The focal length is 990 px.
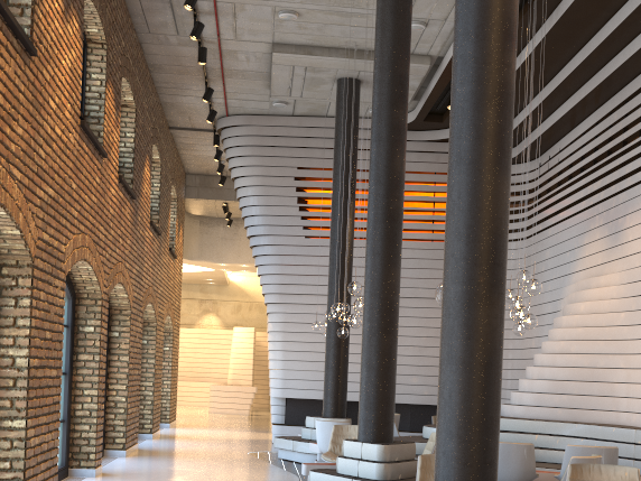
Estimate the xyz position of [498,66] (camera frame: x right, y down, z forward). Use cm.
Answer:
(102, -99, 584)

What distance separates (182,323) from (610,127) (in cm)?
2712

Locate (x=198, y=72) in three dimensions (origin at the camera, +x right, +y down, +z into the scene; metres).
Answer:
(-1.94, -2.66, 16.54)

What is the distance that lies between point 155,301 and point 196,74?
14.2ft

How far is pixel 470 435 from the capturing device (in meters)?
5.55

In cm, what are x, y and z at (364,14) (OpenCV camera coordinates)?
(59, -294, 1356)

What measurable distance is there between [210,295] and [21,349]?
30922 mm

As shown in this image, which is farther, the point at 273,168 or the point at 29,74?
the point at 273,168

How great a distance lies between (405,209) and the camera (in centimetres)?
1855

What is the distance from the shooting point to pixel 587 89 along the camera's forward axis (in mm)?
13911

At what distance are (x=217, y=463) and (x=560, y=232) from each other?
6.38 metres

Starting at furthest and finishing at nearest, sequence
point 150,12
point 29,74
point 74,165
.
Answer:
point 150,12, point 74,165, point 29,74

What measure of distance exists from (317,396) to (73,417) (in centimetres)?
720

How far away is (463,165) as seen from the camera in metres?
5.80

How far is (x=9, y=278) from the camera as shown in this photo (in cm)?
846

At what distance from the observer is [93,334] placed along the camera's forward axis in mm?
12182

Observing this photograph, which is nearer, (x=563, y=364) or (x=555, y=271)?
(x=563, y=364)

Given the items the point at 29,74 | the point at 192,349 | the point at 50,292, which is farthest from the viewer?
the point at 192,349

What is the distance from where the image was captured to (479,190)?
5.74 meters

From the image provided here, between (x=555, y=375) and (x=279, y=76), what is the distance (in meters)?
6.49

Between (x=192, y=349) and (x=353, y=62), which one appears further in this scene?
(x=192, y=349)

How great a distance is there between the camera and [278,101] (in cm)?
1793

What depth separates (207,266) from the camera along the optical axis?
106 feet
